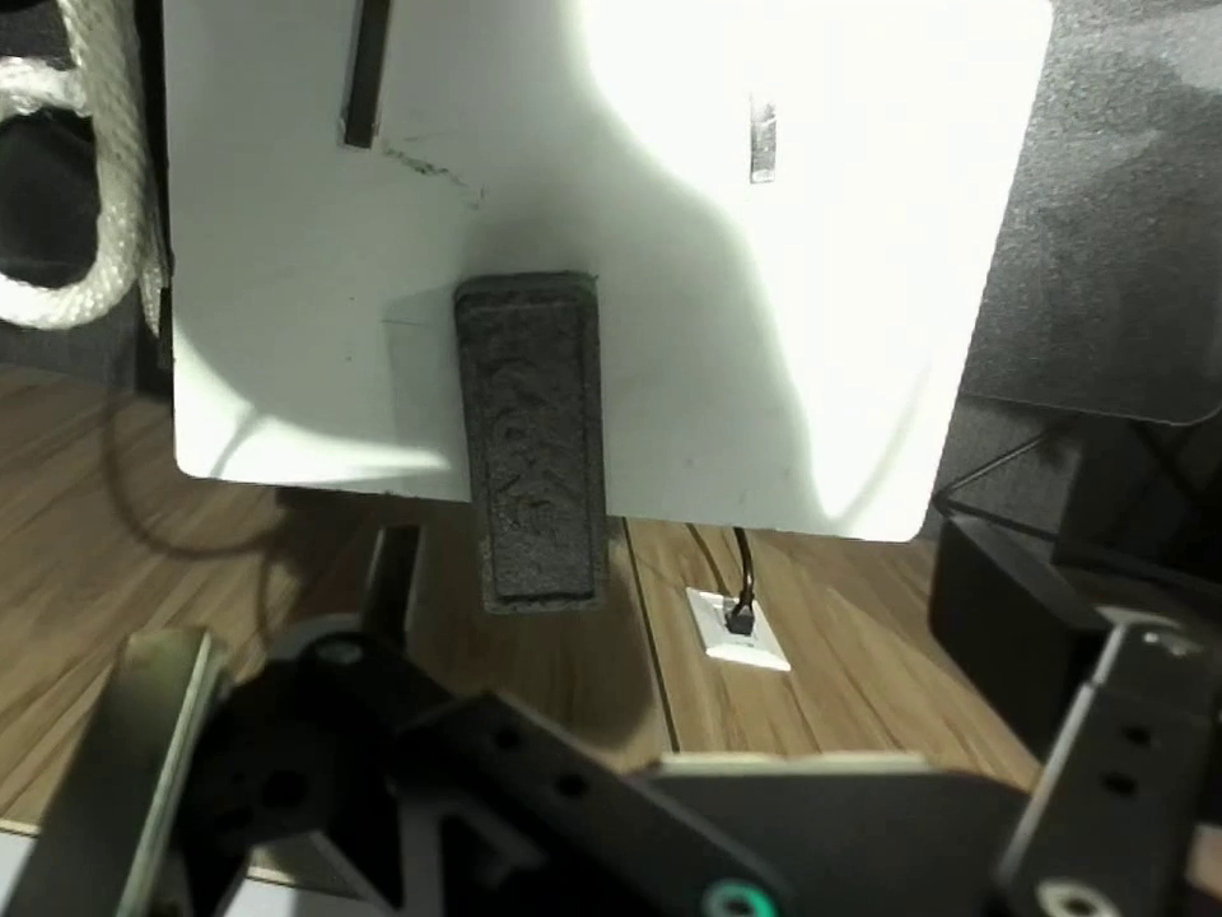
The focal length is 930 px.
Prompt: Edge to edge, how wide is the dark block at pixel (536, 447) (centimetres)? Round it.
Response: approx. 5 cm

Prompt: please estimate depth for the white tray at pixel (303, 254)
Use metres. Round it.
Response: approx. 0.35 m

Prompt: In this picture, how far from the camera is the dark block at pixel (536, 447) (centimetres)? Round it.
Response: approx. 33 cm

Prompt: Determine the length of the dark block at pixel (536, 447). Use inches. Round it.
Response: approx. 5 in

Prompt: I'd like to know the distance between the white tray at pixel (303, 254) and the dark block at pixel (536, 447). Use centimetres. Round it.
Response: approx. 11 cm

